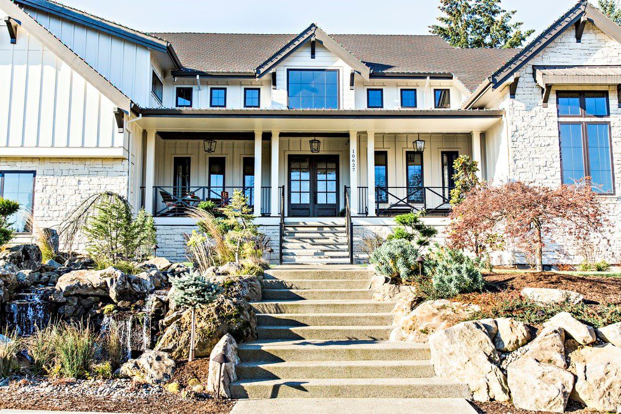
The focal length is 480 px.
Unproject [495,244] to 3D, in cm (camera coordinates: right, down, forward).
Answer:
(357, 73, 932)

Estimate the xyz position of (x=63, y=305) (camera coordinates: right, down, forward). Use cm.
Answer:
(-352, 141, 686)

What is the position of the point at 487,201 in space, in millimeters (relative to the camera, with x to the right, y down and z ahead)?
(2944, -93, 8008)

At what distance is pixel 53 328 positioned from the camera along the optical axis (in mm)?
6336

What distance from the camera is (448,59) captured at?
16625mm

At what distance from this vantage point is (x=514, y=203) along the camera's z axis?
7676 mm

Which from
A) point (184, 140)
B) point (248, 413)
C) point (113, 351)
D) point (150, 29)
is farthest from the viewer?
point (150, 29)

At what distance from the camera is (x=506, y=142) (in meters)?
12.1

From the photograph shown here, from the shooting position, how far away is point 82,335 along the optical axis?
19.6 feet

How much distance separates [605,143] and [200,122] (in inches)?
400

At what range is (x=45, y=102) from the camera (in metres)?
11.4

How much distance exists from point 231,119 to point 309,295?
608 cm

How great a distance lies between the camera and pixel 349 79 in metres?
14.4

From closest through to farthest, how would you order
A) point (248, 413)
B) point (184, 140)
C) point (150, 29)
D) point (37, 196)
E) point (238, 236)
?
point (248, 413), point (238, 236), point (37, 196), point (184, 140), point (150, 29)

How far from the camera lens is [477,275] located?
23.2ft

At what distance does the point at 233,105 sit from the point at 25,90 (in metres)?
5.65

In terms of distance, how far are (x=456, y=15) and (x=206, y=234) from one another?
979 inches

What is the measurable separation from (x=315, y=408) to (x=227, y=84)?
1215 cm

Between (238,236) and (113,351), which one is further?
(238,236)

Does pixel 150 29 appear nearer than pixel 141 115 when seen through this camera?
No

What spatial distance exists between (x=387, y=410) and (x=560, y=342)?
7.15 feet

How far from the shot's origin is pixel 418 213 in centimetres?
1330

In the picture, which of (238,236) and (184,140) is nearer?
(238,236)
